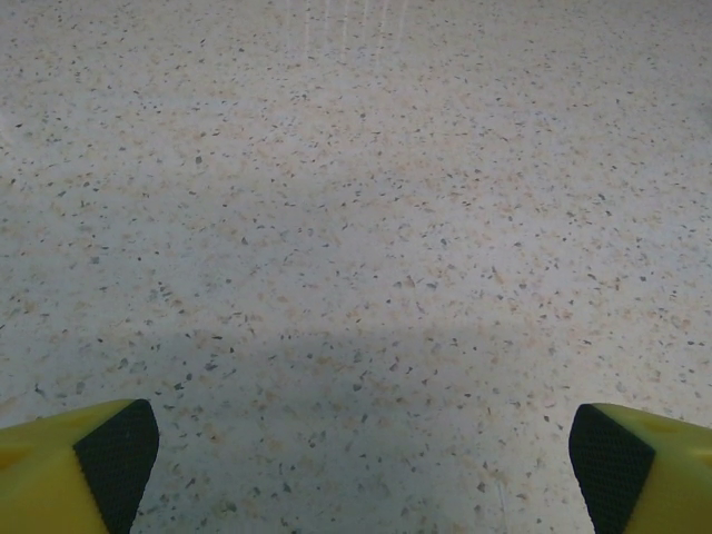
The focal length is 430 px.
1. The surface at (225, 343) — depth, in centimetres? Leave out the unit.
16.2
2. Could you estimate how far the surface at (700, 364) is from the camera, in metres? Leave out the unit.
0.177
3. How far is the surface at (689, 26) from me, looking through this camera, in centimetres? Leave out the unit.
36.8
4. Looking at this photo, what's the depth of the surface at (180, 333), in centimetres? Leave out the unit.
16.2
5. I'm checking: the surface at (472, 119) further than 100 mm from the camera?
yes
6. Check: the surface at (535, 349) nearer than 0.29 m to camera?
yes
